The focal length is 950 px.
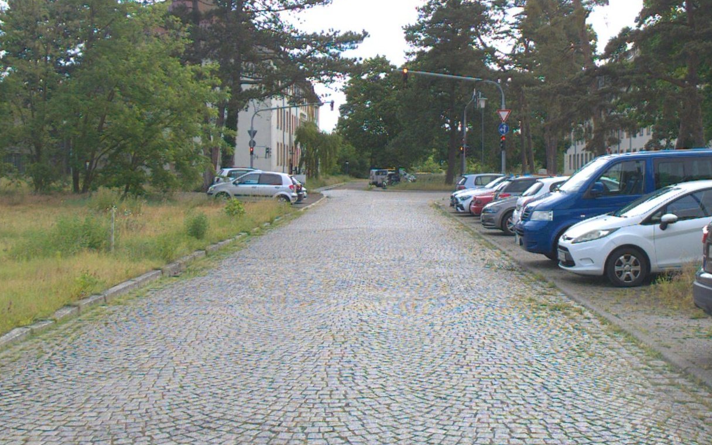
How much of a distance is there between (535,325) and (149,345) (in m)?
3.95

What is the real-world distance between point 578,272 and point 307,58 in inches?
1877

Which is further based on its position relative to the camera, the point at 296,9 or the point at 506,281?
the point at 296,9

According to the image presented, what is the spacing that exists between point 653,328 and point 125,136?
2940 centimetres

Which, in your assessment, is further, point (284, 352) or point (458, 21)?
point (458, 21)

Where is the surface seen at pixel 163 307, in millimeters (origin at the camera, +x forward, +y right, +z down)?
(11481, -2299, 972)

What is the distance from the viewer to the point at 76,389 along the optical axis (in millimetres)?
7037

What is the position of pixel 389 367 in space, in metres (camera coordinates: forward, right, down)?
(7.52, 0.27, 1.09)

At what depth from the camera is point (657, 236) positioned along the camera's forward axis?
13732mm

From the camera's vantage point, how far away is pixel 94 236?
16436mm

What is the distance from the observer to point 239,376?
728cm

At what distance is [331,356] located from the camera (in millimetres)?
8008

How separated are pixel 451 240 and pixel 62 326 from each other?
1312cm

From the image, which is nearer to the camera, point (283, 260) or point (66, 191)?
point (283, 260)

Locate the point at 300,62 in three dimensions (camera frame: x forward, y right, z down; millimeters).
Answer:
(60178, -3548, -9734)

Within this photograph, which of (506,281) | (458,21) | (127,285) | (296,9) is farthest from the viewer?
(458,21)

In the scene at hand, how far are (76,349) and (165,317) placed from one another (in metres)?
1.98

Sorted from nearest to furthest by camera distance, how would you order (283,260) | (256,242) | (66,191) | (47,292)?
(47,292), (283,260), (256,242), (66,191)

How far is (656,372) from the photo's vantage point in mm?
7863

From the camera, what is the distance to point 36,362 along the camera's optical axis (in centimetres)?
831

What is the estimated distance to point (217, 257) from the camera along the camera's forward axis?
18718 mm

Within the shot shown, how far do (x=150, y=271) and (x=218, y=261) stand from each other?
3.28 meters

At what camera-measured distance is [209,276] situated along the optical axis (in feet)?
49.6
